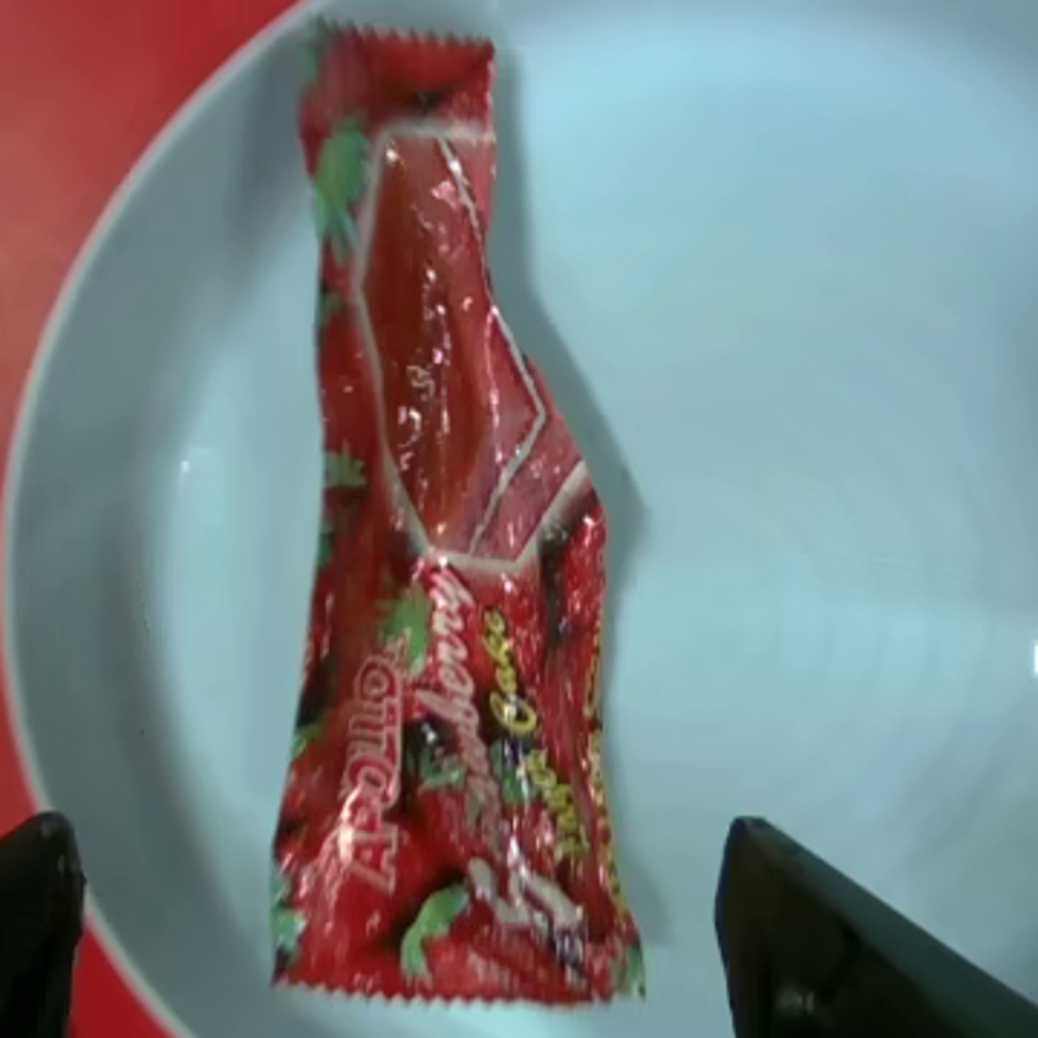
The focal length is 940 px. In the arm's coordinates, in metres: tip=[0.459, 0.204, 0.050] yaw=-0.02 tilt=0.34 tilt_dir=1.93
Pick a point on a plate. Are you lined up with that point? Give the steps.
Plate: pixel (909, 243)
Going straight down, the gripper lands at: (434, 730)
Gap right in the image ~ 0.062 m
Gap up in the image ~ 0.068 m
Image right, in the arm's axes = (cos(yaw), sin(yaw)) = (cos(-0.02), sin(-0.02)) = (1.000, -0.020)
Image up, in the arm's axes = (-sin(yaw), cos(yaw)) = (0.020, 1.000)
Move = gap right * image right + gap up * image up = 0.062 * (1.000, -0.020) + 0.068 * (0.020, 1.000) = (0.063, 0.067) m
Goal = tip + move = (0.459, 0.204) + (0.063, 0.067) = (0.522, 0.271) m
Distance to move = sqrt(0.063**2 + 0.067**2) = 0.092 m
Lined up (within 0.02 m)? 0.092 >= 0.02, so no
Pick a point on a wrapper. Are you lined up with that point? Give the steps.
Wrapper: pixel (448, 898)
Going straight down, the gripper lands at: (434, 730)
Gap right in the image ~ 0.002 m
Gap up in the image ~ -0.025 m
Image right, in the arm's axes = (cos(yaw), sin(yaw)) = (cos(-0.02), sin(-0.02)) = (1.000, -0.020)
Image up, in the arm's axes = (-sin(yaw), cos(yaw)) = (0.020, 1.000)
Move = gap right * image right + gap up * image up = 0.002 * (1.000, -0.020) + (-0.025) * (0.020, 1.000) = (0.002, -0.025) m
Goal = tip + move = (0.459, 0.204) + (0.002, -0.025) = (0.461, 0.179) m
Distance to move = sqrt(0.002**2 + (-0.025)**2) = 0.025 m
Lined up (within 0.02 m)? 0.025 >= 0.02, so no
